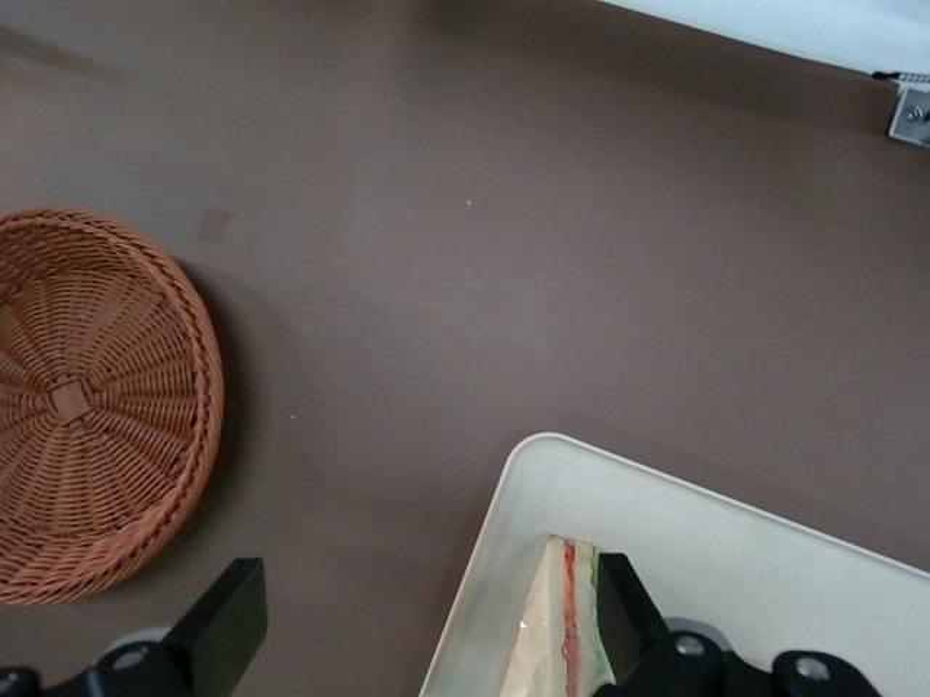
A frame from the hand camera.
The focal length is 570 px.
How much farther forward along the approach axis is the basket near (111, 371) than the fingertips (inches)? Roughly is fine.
~12 in
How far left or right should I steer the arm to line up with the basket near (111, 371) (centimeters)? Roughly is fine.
left: 28 cm
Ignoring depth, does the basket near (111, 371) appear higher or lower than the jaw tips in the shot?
higher
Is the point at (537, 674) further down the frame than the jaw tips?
yes
